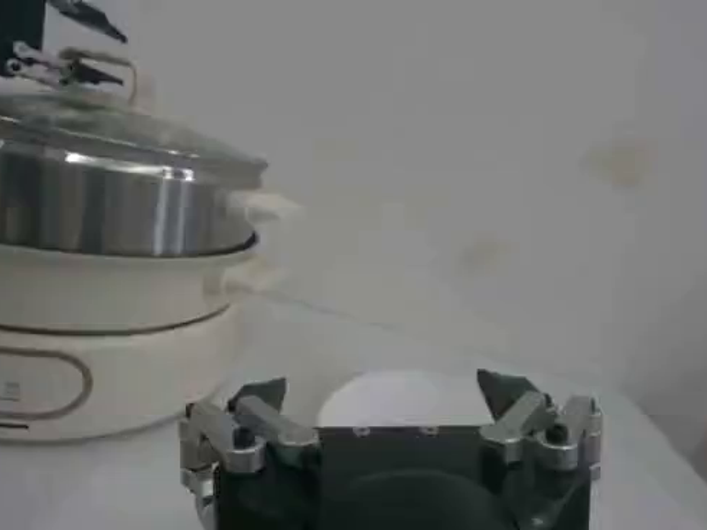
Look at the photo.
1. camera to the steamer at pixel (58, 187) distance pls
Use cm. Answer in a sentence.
Measured from the camera, the steamer at pixel (58, 187) is 28.6 centimeters away.
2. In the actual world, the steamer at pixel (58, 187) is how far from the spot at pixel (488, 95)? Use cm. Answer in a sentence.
The direct distance between the steamer at pixel (58, 187) and the spot at pixel (488, 95) works out to 53.8 centimeters.
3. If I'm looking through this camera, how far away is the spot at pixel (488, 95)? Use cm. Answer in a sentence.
The spot at pixel (488, 95) appears at a camera distance of 63.8 centimeters.
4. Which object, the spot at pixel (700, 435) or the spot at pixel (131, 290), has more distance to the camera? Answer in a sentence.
Of the pair the spot at pixel (700, 435) and the spot at pixel (131, 290), the one farther out is the spot at pixel (700, 435).
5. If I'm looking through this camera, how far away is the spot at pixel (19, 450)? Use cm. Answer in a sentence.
From the lens, the spot at pixel (19, 450) is about 33.3 centimeters away.
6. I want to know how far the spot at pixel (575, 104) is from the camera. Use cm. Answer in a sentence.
From the lens, the spot at pixel (575, 104) is about 62.4 centimeters away.
